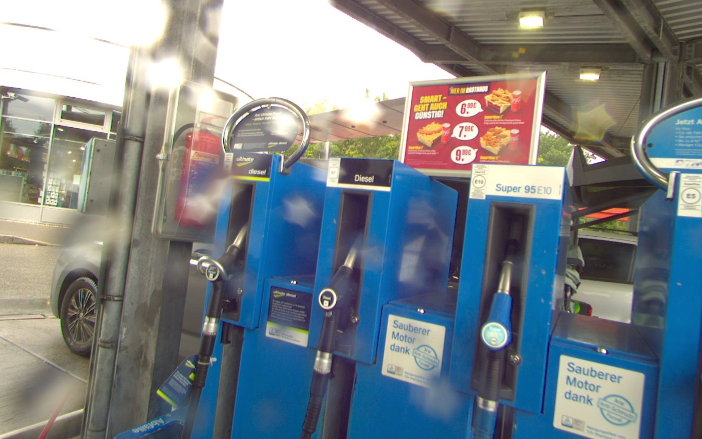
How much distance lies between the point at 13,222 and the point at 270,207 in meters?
13.8

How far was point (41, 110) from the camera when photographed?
14.9 metres

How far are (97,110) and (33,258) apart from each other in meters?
6.61

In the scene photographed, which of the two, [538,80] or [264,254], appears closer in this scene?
[538,80]

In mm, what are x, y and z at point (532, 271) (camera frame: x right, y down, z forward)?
(830, 230, 2072)

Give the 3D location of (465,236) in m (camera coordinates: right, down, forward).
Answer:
(0.45, 0.07, 1.76)

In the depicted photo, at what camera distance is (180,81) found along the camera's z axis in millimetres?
1978

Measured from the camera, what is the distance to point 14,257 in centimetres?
781

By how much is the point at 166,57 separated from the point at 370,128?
43.0 ft

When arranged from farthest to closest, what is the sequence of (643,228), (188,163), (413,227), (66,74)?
1. (66,74)
2. (188,163)
3. (643,228)
4. (413,227)

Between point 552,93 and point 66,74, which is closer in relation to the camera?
point 552,93

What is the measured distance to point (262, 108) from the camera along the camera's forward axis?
144 centimetres

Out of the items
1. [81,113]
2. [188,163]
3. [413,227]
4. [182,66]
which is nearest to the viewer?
[413,227]

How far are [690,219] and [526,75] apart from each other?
582 mm

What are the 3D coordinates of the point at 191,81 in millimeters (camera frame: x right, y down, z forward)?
(-704, -583, 1907)

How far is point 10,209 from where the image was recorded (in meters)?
12.5

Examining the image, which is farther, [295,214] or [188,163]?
[188,163]

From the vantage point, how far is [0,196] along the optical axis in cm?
1268

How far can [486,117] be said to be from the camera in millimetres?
1301

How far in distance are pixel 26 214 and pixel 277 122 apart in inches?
569

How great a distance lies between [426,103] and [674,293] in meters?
0.88

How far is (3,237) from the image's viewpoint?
359 inches

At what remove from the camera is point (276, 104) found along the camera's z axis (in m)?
1.30
